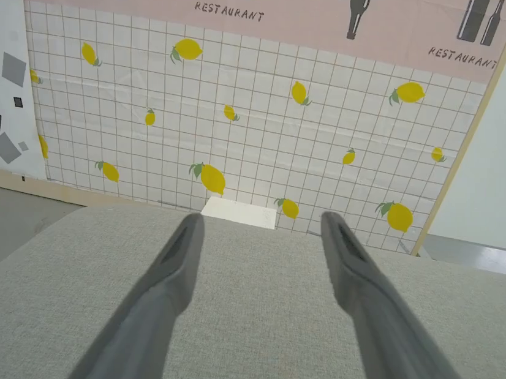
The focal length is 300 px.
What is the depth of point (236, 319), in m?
0.27
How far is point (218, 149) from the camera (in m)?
0.91
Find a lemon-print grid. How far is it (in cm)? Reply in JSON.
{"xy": [277, 151], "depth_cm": 88.9}
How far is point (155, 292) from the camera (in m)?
0.08
